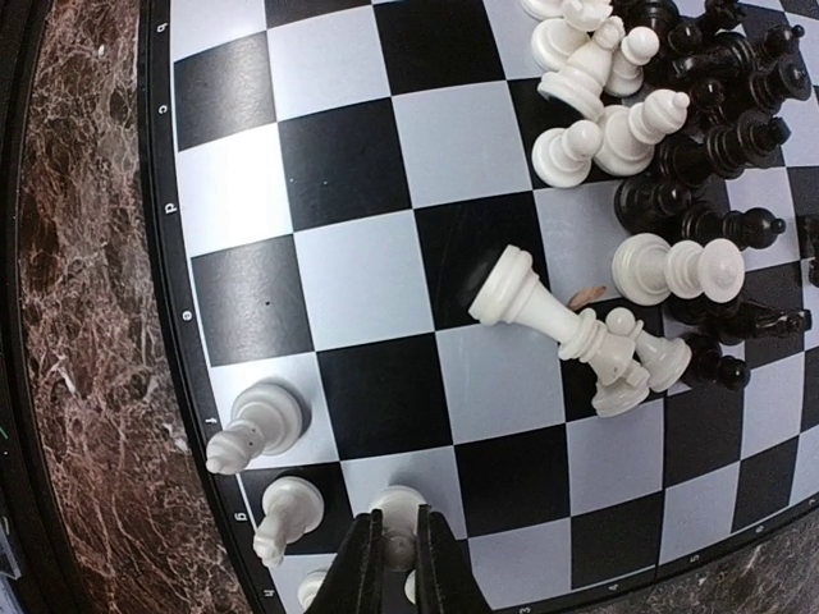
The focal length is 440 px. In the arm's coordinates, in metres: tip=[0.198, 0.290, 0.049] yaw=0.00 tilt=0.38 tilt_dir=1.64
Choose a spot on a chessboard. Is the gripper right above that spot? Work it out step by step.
Chessboard: pixel (337, 146)
Where the gripper would land: (401, 490)
Offset right in the image ≈ -0.016 m
Offset up in the image ≈ 0.093 m
Image right, in the arm's axes = (cos(yaw), sin(yaw)) = (cos(0.00), sin(0.00)) = (1.000, 0.000)
Image up, in the arm's axes = (-sin(yaw), cos(yaw)) = (0.000, 1.000)
Move = offset right × image right + offset up × image up = -0.016 × (1.000, 0.000) + 0.093 × (0.000, 1.000) = (-0.016, 0.093) m
Goal = tip + move = (0.198, 0.290) + (-0.016, 0.093) = (0.182, 0.383) m
Length of the move = √((-0.016)² + 0.093²) = 0.094 m
Lined up (within 0.02 m)? 0.094 ≥ 0.02, so no
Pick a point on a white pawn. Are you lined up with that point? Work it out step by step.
White pawn: pixel (653, 269)
Where the gripper would land: (401, 490)
Offset right in the image ≈ 0.061 m
Offset up in the image ≈ 0.060 m
Image right, in the arm's axes = (cos(yaw), sin(yaw)) = (cos(0.00), sin(0.00)) = (1.000, 0.000)
Image up, in the arm's axes = (-sin(yaw), cos(yaw)) = (0.000, 1.000)
Move = offset right × image right + offset up × image up = 0.061 × (1.000, 0.000) + 0.060 × (0.000, 1.000) = (0.061, 0.060) m
Goal = tip + move = (0.198, 0.290) + (0.061, 0.060) = (0.259, 0.350) m
Length of the move = √(0.061² + 0.060²) = 0.086 m
Lined up (within 0.02 m)? 0.086 ≥ 0.02, so no
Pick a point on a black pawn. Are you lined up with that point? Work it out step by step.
Black pawn: pixel (646, 204)
Where the gripper would land: (401, 490)
Offset right in the image ≈ 0.061 m
Offset up in the image ≈ 0.077 m
Image right, in the arm's axes = (cos(yaw), sin(yaw)) = (cos(0.00), sin(0.00)) = (1.000, 0.000)
Image up, in the arm's axes = (-sin(yaw), cos(yaw)) = (0.000, 1.000)
Move = offset right × image right + offset up × image up = 0.061 × (1.000, 0.000) + 0.077 × (0.000, 1.000) = (0.061, 0.077) m
Goal = tip + move = (0.198, 0.290) + (0.061, 0.077) = (0.259, 0.367) m
Length of the move = √(0.061² + 0.077²) = 0.098 m
Lined up (within 0.02 m)? 0.098 ≥ 0.02, so no
